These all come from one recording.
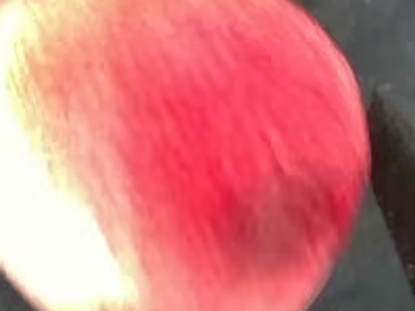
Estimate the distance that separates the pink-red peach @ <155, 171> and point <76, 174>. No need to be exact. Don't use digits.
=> Eleven millimetres
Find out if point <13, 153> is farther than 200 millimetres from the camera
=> No
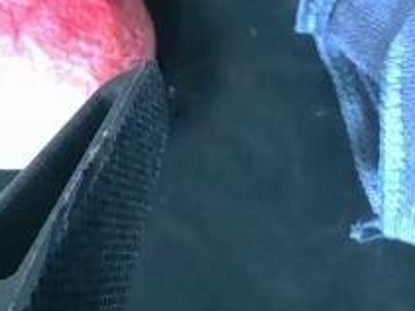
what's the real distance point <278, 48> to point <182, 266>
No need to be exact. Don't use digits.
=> Eighty-eight millimetres
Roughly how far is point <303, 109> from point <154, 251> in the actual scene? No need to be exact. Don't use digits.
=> Seventy-five millimetres
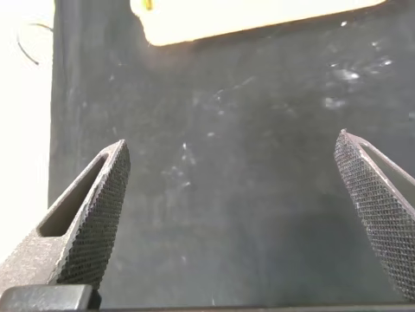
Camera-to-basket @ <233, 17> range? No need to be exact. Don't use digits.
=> Four hundred twenty-one millimetres
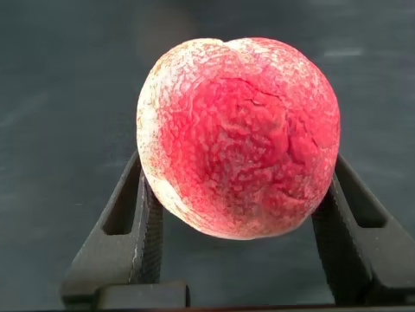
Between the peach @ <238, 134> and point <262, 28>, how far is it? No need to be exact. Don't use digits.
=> One hundred forty-two millimetres
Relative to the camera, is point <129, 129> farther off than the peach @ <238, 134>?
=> Yes
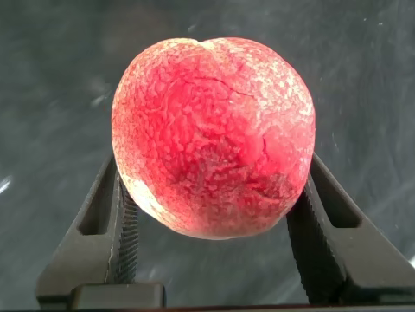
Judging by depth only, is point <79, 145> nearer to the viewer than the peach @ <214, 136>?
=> No
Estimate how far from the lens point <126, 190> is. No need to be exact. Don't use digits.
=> Eighty-nine millimetres
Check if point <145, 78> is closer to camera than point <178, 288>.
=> Yes
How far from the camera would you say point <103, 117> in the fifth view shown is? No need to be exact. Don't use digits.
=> One hundred fifty-four millimetres
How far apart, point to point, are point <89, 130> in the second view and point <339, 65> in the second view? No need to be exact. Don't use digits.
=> One hundred fourteen millimetres
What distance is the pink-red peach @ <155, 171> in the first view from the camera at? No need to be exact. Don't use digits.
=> Ninety-one millimetres
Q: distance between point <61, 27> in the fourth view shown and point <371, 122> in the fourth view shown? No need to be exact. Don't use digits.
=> Two hundred twenty-six millimetres
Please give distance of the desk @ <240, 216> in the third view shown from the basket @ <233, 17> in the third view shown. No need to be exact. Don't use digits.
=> Two hundred ninety-three millimetres
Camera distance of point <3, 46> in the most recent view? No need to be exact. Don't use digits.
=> One hundred twenty-three millimetres
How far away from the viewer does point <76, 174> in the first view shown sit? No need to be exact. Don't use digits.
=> Ninety-two millimetres
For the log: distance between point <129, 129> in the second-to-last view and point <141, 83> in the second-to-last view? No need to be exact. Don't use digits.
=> Thirty millimetres
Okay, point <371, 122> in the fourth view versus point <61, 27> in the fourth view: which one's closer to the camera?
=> Point <61, 27> in the fourth view
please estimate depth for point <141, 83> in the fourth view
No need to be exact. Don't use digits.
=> One hundred seventy-three millimetres
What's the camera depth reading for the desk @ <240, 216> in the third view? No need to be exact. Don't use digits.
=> Three hundred sixty-nine millimetres
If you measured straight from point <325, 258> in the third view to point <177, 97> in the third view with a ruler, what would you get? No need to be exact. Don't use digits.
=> Three hundred four millimetres
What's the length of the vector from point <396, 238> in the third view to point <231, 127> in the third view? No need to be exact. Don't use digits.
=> Three hundred thirty millimetres
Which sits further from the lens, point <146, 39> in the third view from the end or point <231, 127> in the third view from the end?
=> Point <146, 39> in the third view from the end
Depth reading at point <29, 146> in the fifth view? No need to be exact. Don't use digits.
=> One hundred thirty-eight millimetres
